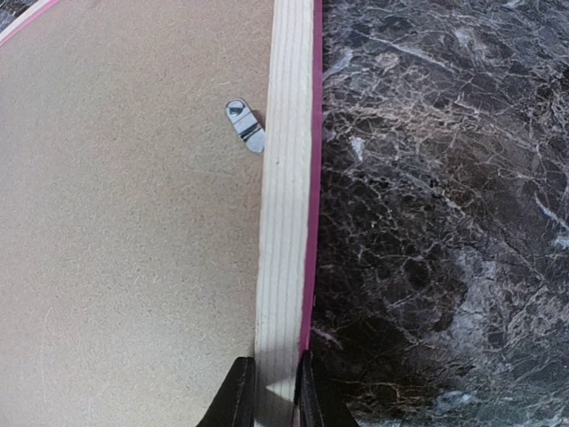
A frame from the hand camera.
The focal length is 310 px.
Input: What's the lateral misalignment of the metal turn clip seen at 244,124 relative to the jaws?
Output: left: 12 millimetres
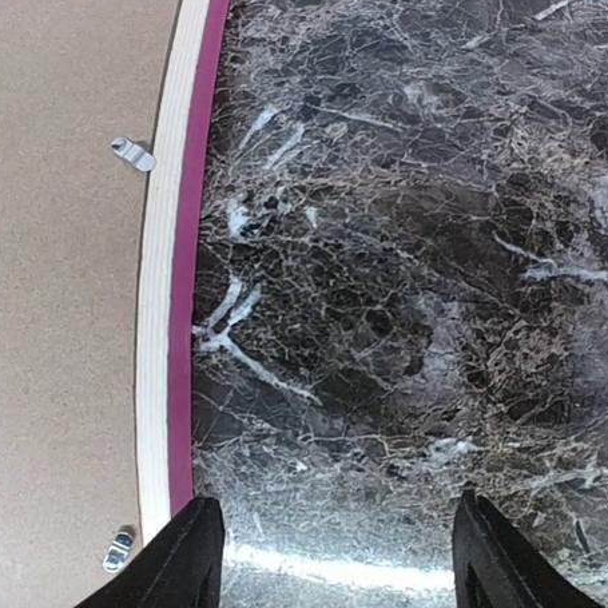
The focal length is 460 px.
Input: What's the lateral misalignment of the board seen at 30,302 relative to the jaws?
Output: left: 147 millimetres
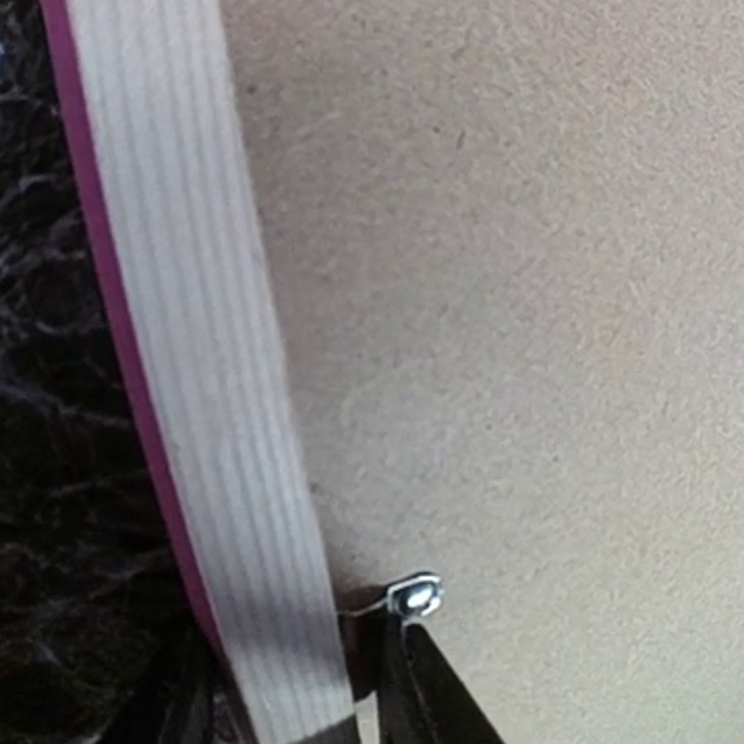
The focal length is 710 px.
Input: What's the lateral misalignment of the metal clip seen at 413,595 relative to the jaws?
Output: right: 18 millimetres
